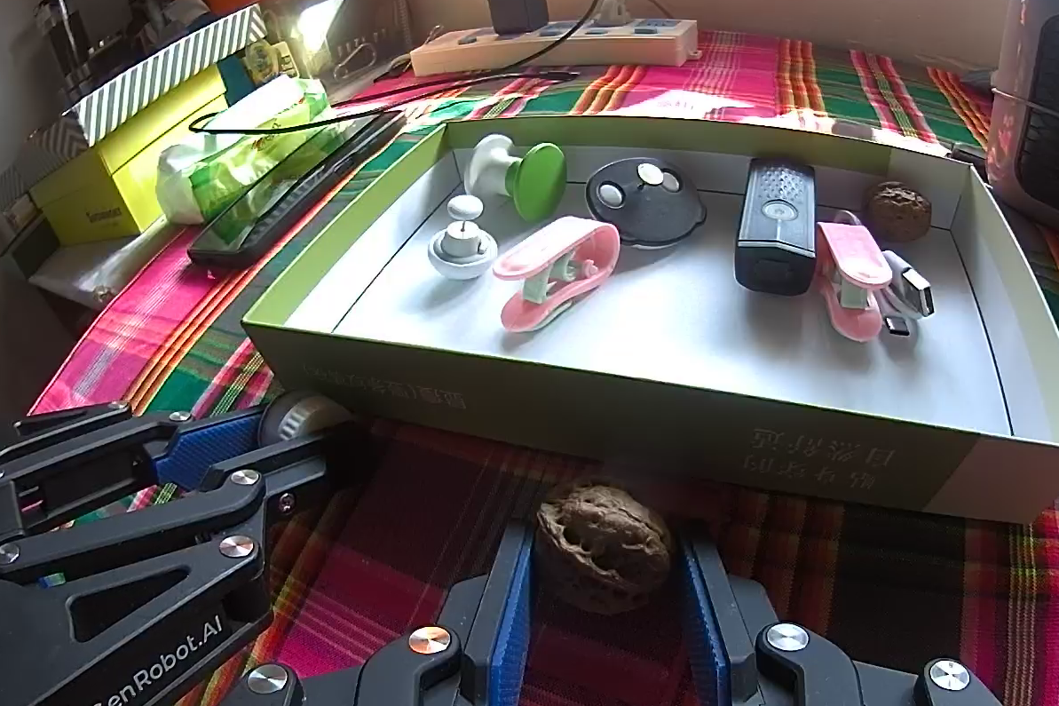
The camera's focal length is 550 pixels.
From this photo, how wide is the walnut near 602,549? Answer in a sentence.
A grasp on the walnut near 602,549 requires a jaw opening of about 0.030 m.
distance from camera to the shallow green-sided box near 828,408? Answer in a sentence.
The shallow green-sided box near 828,408 is at a depth of 0.105 m.
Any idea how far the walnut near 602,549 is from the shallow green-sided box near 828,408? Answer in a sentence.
The segment joining the walnut near 602,549 and the shallow green-sided box near 828,408 has a length of 0.054 m.
